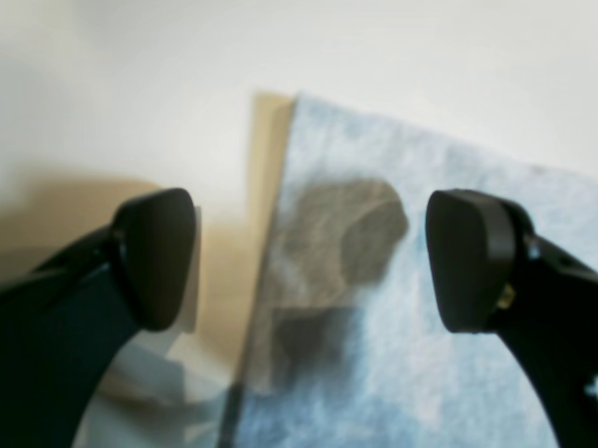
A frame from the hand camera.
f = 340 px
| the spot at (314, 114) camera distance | 13.6 centimeters |
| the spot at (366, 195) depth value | 13.3 centimeters |
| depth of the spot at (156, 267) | 8.2 centimeters |
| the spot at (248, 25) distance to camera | 13.9 centimeters |
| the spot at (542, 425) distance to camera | 12.6 centimeters |
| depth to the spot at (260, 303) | 12.9 centimeters |
